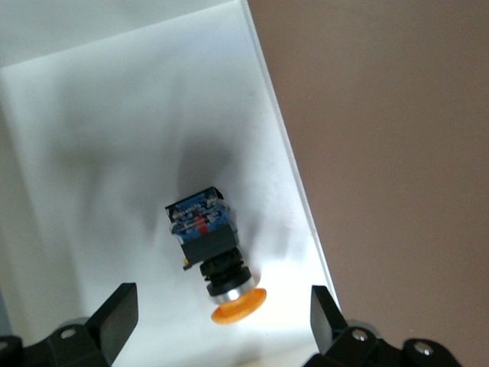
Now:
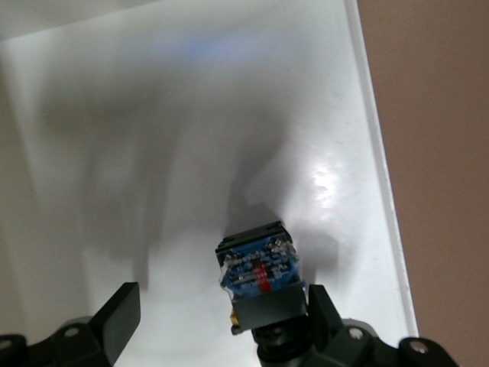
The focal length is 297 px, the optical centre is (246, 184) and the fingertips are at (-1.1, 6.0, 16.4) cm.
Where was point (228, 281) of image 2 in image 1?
[176, 229]
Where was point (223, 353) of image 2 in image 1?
[180, 289]
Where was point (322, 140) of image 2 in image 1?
[242, 127]
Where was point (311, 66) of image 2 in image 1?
[230, 75]
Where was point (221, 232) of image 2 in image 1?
[174, 200]
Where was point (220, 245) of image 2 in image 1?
[169, 204]
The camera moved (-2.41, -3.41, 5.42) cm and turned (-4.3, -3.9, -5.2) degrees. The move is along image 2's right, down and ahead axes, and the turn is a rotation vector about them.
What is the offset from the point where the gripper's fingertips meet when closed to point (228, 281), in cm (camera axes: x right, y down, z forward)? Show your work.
Same point in image 1: (176, 229)
Lens distortion: small
Without the rotation = (176, 229) rotated by (4.3, 3.9, 5.2) degrees = (195, 201)
Disparity in y = 201 − 281 = -80 px
Pixels from centre = 201 − 184 = 17 px
Depth = (focal length × move down − pixels from centre × move ahead) / disparity = (297 × (-3.41) − 17 × 5.42) / (-80) = (-1012.77 − 92.14) / (-80) = -1104.91 / (-80) = 13.8 cm
Right of the camera = (x − centre x) × depth / focal length = (228 − 246) × 13.8 / 297 = -0.8 cm
Down from the camera = (y − centre y) × depth / focal length = (281 − 184) × 13.8 / 297 = 4.5 cm
Offset = (right, down, depth) − fingertips = (-0.8, 4.5, 13.8) − (-1.1, 6.0, 16.4) = (0.3, -1.5, -2.6) cm
Between the fingers? maybe
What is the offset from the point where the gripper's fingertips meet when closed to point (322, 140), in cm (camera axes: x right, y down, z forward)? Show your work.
Same point in image 1: (242, 127)
Lens distortion: small
Without the rotation = (242, 127) rotated by (4.3, 3.9, 5.2) degrees = (269, 104)
Disparity in x = 269 − 322 = -53 px
Pixels from centre = 269 − 246 = 23 px
Depth = (focal length × move right − pixels from centre × move ahead) / disparity = (297 × (-2.41) − 23 × 5.42) / (-53) = (-715.77 − 124.66) / (-53) = -840.43 / (-53) = 15.9 cm
Right of the camera = (x − centre x) × depth / focal length = (322 − 246) × 15.9 / 297 = 4.1 cm
Down from the camera = (y − centre y) × depth / focal length = (140 − 184) × 15.9 / 297 = -2.4 cm
Offset = (right, down, depth) − fingertips = (4.1, -2.4, 15.9) − (-1.1, 6.0, 16.4) = (5.2, -8.4, -0.5) cm
Between the fingers? no
